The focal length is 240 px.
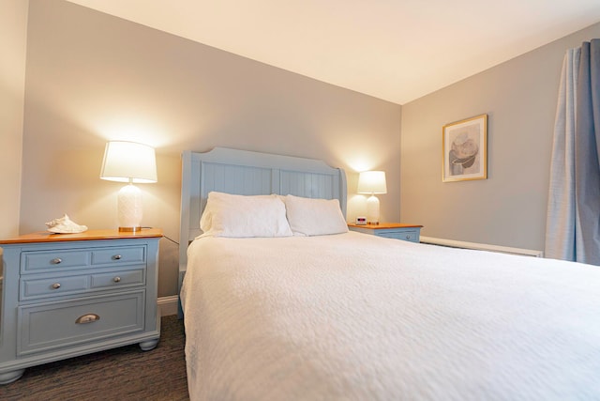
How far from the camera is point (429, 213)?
3084 mm

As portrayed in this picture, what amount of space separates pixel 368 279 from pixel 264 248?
729 millimetres

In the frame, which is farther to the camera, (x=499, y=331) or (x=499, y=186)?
(x=499, y=186)

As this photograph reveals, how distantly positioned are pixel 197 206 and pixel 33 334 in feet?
3.86

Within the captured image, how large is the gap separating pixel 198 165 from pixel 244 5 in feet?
4.22

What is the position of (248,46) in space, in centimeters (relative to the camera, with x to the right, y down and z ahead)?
(-48, -146, 229)

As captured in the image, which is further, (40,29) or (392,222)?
(392,222)

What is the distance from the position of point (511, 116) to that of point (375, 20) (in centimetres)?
163

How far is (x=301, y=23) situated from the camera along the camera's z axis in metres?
1.99

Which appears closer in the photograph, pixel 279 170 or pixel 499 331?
pixel 499 331

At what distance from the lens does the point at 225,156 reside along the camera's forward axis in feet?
7.30

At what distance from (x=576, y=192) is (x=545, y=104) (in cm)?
82

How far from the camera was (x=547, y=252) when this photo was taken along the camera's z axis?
2.05 meters

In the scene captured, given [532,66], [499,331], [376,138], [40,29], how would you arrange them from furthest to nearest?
1. [376,138]
2. [532,66]
3. [40,29]
4. [499,331]

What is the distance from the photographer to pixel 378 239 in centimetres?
189

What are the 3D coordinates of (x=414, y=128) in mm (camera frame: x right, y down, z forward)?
(1576, -990, 3322)

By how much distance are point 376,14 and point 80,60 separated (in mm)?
2303

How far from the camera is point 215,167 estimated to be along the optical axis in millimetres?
2184

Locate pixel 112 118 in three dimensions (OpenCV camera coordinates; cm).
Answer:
(-150, -65, 193)

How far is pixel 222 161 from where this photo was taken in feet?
7.25

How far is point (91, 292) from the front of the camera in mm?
1420

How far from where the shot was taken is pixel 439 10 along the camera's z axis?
1838 millimetres

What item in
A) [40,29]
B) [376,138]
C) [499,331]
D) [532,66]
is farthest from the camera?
[376,138]
